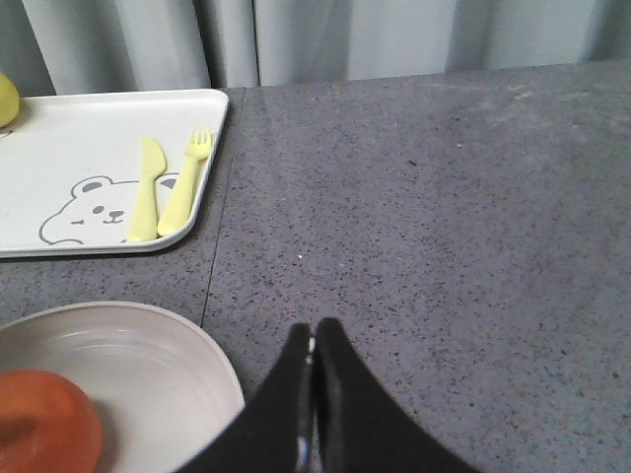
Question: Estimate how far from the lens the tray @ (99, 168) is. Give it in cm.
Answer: ~45.6 cm

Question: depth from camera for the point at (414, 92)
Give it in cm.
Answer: ~55.8 cm

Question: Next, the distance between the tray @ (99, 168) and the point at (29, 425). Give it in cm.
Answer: ~29.7 cm

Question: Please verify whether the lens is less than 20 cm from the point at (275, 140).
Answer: no

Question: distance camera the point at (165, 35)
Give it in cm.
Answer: ~55.4 cm

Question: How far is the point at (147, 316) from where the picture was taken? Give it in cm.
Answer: ~29.1 cm

